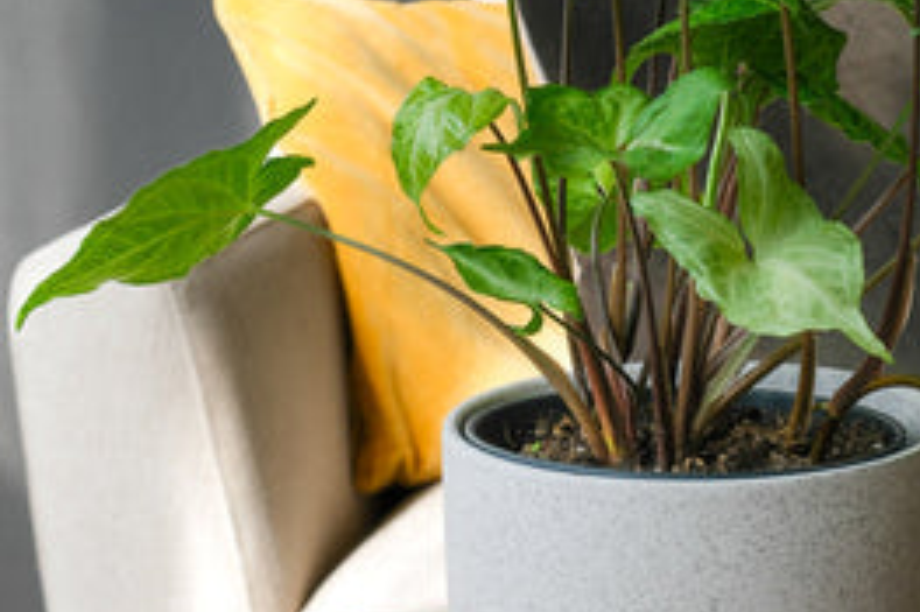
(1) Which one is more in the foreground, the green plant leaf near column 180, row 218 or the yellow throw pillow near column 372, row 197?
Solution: the green plant leaf
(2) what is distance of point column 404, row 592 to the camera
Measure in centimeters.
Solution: 159.9 cm
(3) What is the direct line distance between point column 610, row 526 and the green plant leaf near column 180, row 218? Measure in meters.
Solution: 0.192 m
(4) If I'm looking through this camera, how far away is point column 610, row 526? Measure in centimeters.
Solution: 92.7 cm
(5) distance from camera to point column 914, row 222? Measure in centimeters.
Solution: 191.9 cm
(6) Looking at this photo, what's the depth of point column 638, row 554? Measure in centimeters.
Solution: 92.6 cm
